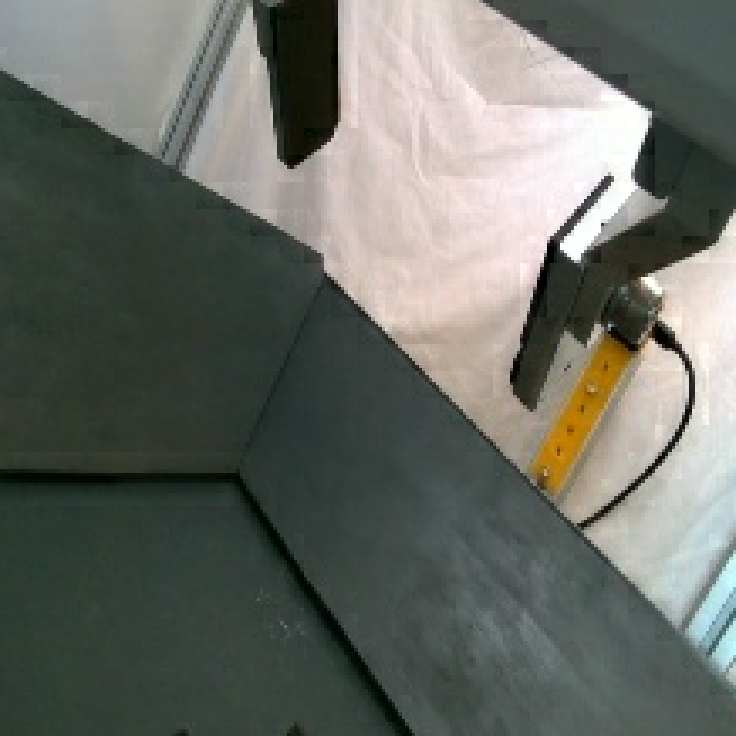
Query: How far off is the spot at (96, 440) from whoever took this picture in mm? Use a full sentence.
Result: In this image, the depth of the spot at (96, 440) is roughly 392 mm.
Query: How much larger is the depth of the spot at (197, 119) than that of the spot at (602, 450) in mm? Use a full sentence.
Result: The extra depth of the spot at (197, 119) over the spot at (602, 450) is 365 mm.
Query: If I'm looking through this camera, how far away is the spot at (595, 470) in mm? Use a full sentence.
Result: Seen from the camera, the spot at (595, 470) lies at a depth of 565 mm.
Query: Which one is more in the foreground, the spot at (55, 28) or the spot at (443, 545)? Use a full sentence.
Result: Comparing the spot at (55, 28) with the spot at (443, 545), the nearer to the camera is the spot at (443, 545).
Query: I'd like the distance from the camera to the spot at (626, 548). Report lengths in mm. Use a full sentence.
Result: In camera coordinates, the spot at (626, 548) has a depth of 535 mm.
